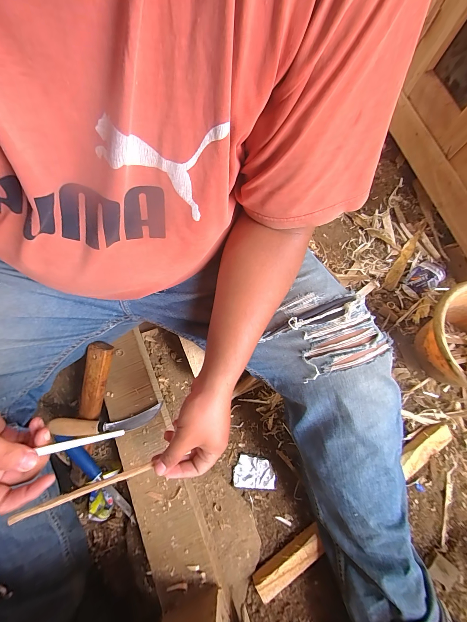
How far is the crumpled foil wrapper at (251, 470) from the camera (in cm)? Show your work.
Edges: (232, 473), (275, 473)
Actual size across the line of sight ≈ 9.0 cm
Apparent size = 275 - 232 = 43 px
Focal length ≈ 260 px
Distance = focal length · actual size / apparent size = 260 · 9.0 / 43 = 54.4 cm
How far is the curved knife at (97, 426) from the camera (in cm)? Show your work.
Edges: (48, 428), (159, 411)
Actual size across the line of sight ≈ 19.9 cm
Apparent size = √((159 - 48)² + (428 - 411)²) = 112 px
Distance = focal length · actual size / apparent size = 260 · 19.9 / 112 = 46.2 cm
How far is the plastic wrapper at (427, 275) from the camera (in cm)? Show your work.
Edges: (439, 264), (415, 292)
Actual size across the line of sight ≈ 9.7 cm
Apparent size = √((439 - 415)² + (292 - 264)²) = 37 px
Distance = focal length · actual size / apparent size = 260 · 9.7 / 37 = 68.2 cm
